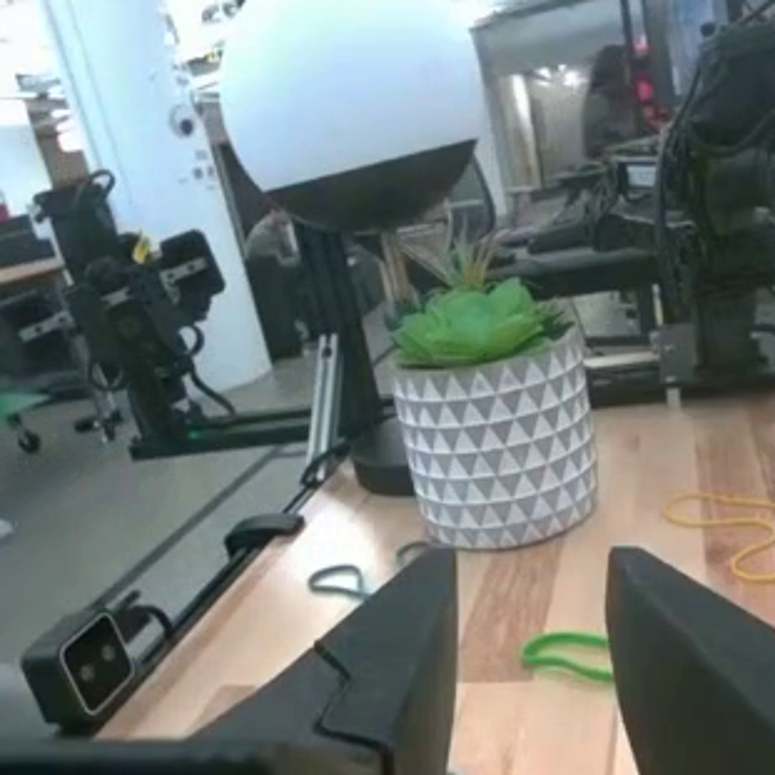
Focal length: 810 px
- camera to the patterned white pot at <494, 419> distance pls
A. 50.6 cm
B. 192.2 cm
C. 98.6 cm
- A.
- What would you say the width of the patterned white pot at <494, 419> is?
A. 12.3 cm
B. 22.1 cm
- A.
